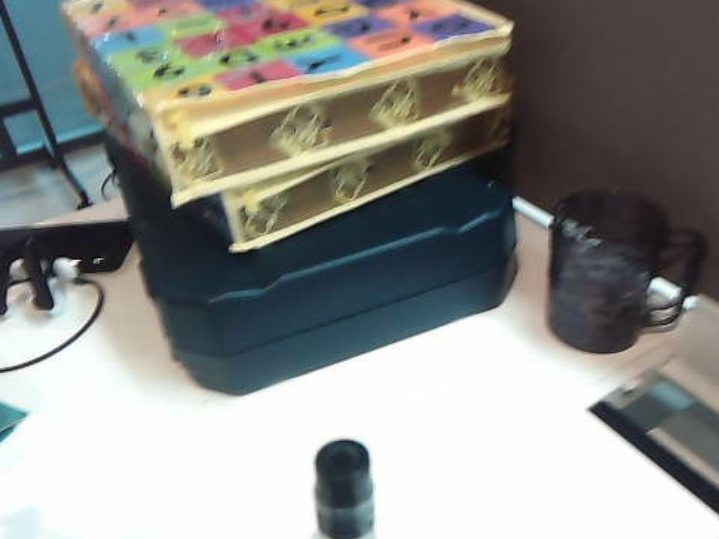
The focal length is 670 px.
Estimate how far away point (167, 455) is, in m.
0.45
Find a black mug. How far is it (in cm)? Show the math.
Position in the image: (615, 241)
Opposite edges: (624, 347), (630, 193)
Apparent span = √((630 − 624)² + (347 − 193)²) = 154 px
Actual span ≈ 11.2 cm
Distance from the camera = focal length × actual span ÷ apparent span = 670 × 11.2 ÷ 154 = 48.7 cm
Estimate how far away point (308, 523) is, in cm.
40.2
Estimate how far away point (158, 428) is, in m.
0.47
